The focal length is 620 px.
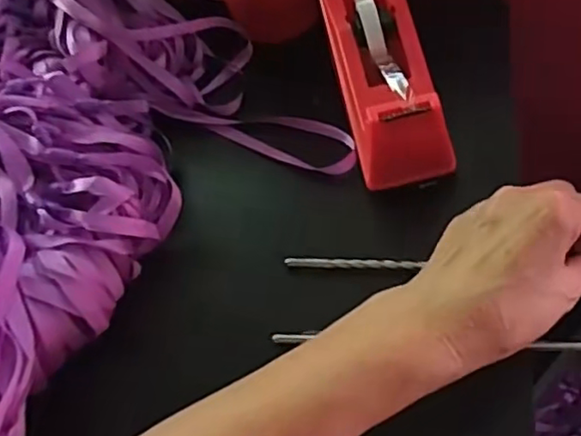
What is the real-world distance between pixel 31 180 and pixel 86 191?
0.04 meters

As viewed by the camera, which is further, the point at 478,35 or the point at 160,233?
the point at 478,35

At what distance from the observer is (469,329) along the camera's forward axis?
0.26m

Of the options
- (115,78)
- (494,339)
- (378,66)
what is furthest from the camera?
(115,78)

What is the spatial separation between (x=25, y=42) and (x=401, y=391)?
0.40 m

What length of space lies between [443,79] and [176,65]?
22.2cm

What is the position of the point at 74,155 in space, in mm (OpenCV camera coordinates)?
(-129, -39, 419)

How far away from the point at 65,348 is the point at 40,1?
0.964 feet

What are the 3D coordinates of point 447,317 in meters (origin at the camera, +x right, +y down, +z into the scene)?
(0.070, 0.044, 0.268)

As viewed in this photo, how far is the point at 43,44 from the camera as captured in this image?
50.5cm

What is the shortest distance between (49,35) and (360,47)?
235 mm

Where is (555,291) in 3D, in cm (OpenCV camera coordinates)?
(12.7, 3.5, 28.0)

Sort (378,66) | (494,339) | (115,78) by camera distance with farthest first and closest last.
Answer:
(115,78), (378,66), (494,339)

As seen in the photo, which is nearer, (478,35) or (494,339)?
(494,339)

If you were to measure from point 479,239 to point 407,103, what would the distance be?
10.9cm

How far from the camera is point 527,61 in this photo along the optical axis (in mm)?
522

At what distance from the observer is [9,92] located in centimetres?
44.8

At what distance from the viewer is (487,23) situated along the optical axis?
519 mm

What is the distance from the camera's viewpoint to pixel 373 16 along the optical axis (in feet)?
1.29

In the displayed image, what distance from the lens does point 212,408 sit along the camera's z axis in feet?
0.90

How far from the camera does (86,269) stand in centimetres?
38.1

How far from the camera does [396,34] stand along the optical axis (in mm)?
401
